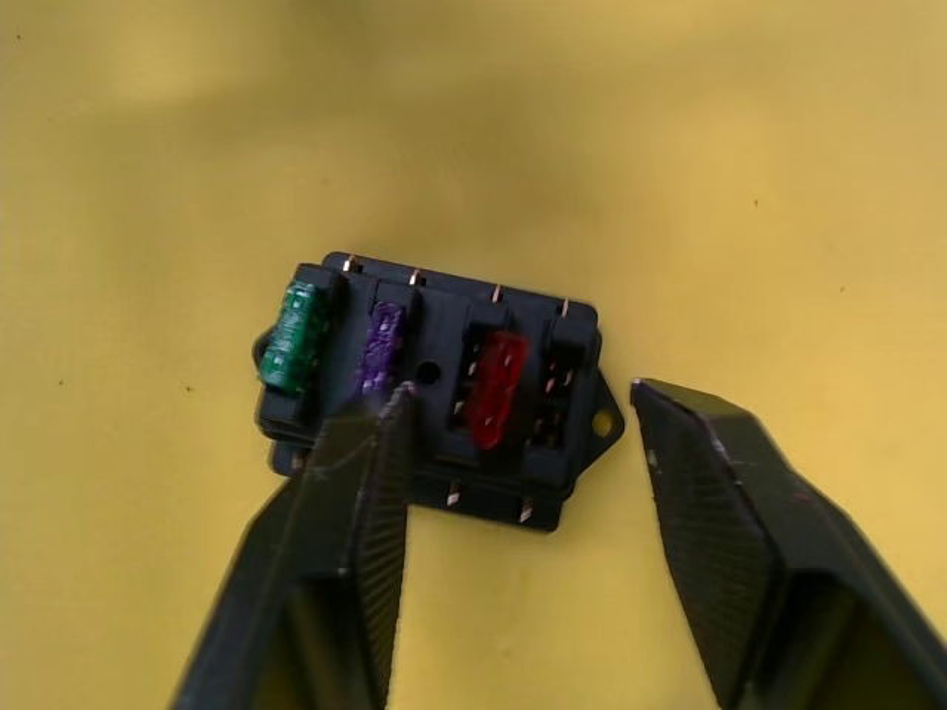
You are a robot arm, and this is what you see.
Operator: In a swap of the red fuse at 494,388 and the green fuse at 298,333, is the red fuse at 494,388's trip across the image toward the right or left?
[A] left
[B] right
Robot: A
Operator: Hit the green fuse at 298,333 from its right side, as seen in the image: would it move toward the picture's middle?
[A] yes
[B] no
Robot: B
